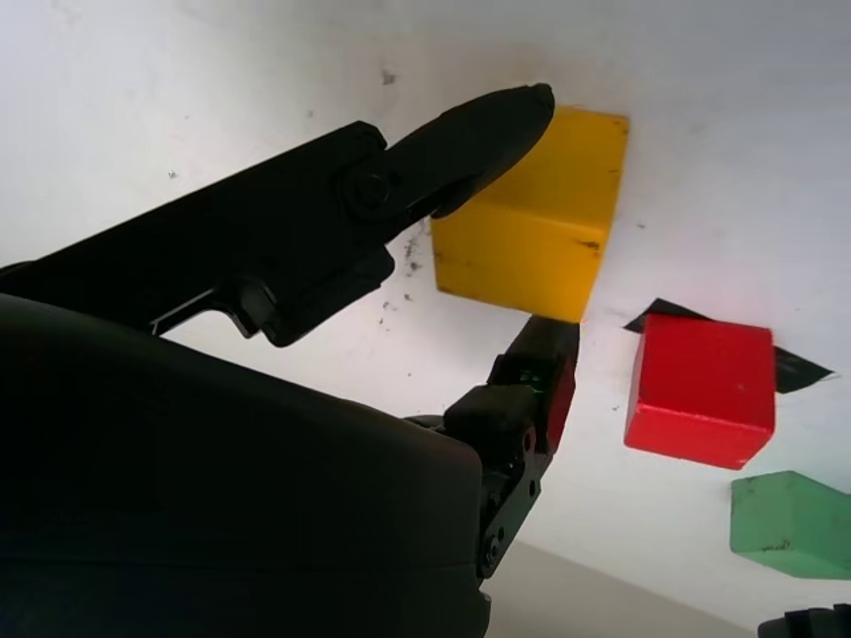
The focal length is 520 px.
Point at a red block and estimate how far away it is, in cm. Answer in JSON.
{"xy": [700, 390], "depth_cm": 20.3}
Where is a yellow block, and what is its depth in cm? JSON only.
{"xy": [531, 226], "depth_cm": 14.1}
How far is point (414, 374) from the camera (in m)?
0.364
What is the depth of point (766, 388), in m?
0.199
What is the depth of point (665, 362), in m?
0.213
